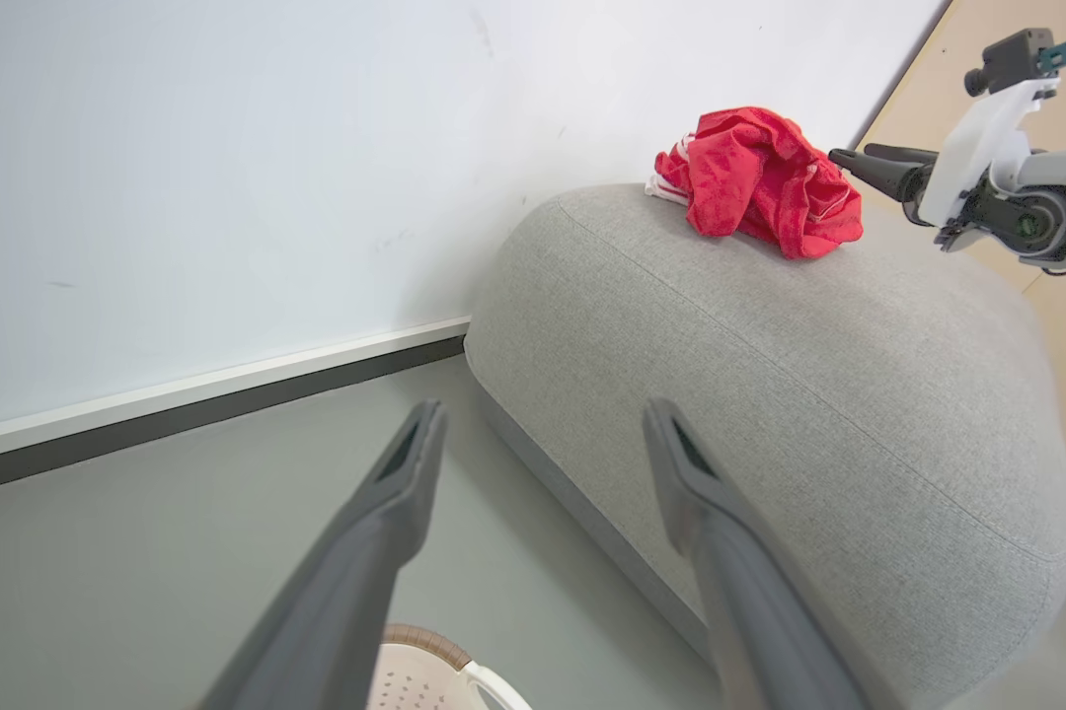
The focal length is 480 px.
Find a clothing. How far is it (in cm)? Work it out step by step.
Pixel: (753, 180)
Edges: (666, 153), (860, 207)
Apparent span = √((860 − 666)² + (207 − 153)²) = 201 px
Actual span ≈ 19.5 cm
Distance = focal length × actual span ÷ apparent span = 480 × 19.5 ÷ 201 = 46.6 cm
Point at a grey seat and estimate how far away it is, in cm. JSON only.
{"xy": [850, 366], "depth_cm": 36.9}
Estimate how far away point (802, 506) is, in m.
0.35
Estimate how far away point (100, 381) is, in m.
0.44
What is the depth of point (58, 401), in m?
0.42
